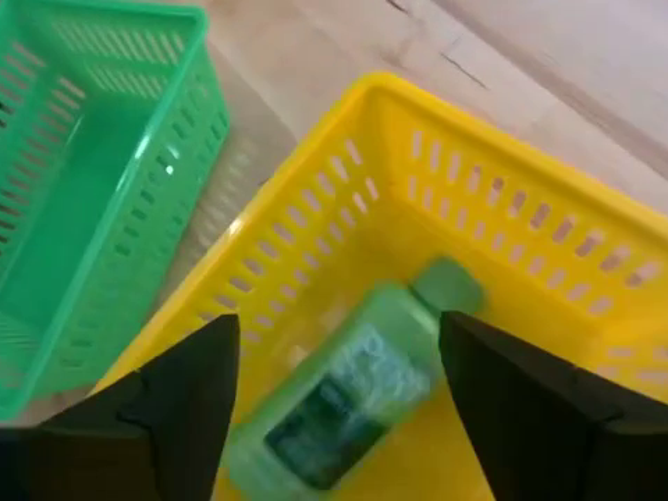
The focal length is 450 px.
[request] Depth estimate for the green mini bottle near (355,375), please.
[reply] 12.6 cm
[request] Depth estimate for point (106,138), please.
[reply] 23.1 cm
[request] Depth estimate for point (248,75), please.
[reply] 21.7 cm
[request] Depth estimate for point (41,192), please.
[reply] 22.5 cm
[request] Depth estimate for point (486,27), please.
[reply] 19.5 cm
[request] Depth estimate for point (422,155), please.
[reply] 13.9 cm
